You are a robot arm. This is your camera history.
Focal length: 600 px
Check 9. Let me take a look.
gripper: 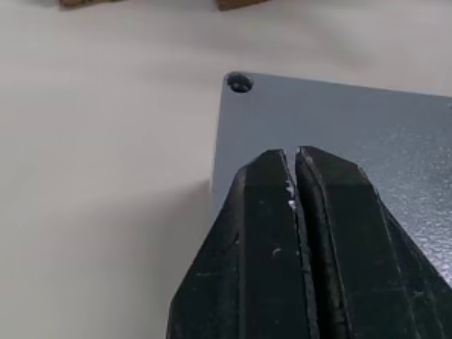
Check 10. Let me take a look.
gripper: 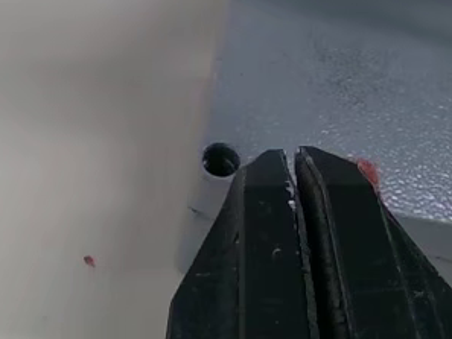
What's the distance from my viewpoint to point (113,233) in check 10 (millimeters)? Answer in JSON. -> {"value_mm": 167}
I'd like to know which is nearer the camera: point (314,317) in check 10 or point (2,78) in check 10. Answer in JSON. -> {"value": "point (314,317) in check 10"}
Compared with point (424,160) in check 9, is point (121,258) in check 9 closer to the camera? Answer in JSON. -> {"value": false}
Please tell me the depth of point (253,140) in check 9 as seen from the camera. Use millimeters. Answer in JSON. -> {"value_mm": 152}
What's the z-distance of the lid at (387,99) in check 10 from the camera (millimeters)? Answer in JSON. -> {"value_mm": 130}
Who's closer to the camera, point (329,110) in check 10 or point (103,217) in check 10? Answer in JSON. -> {"value": "point (329,110) in check 10"}
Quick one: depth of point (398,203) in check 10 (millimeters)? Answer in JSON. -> {"value_mm": 117}
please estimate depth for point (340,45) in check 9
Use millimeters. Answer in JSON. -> {"value_mm": 259}
